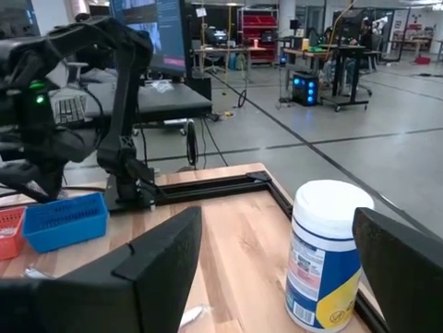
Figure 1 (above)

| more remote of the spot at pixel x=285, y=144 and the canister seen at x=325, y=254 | the spot at pixel x=285, y=144 |
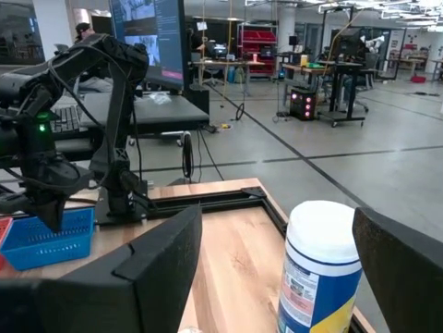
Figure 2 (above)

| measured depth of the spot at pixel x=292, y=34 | 5.64 m |
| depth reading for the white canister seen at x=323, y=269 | 0.36 m |
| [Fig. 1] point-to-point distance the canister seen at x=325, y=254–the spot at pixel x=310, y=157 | 2.87 m |
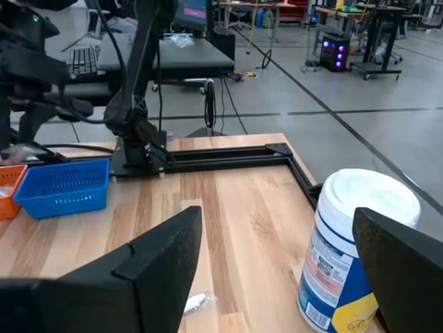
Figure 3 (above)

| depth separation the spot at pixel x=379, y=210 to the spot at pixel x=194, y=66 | 0.77 m |
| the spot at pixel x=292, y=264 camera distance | 0.50 m |
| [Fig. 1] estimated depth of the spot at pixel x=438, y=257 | 0.06 m |
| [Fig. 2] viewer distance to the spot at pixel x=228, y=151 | 3.64 m |
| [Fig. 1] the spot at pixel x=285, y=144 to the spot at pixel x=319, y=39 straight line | 2.57 m |
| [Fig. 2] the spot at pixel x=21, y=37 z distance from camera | 5.83 m |
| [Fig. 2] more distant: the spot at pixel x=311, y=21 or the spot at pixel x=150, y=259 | the spot at pixel x=311, y=21 |
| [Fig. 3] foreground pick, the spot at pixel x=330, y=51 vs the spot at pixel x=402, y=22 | the spot at pixel x=402, y=22 |
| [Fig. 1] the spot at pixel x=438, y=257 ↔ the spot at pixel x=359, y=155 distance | 3.42 m |
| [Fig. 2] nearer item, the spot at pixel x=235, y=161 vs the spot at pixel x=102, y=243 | the spot at pixel x=102, y=243 |
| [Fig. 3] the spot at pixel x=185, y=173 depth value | 0.73 m |
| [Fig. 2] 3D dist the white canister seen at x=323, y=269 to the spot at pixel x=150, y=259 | 0.34 m |
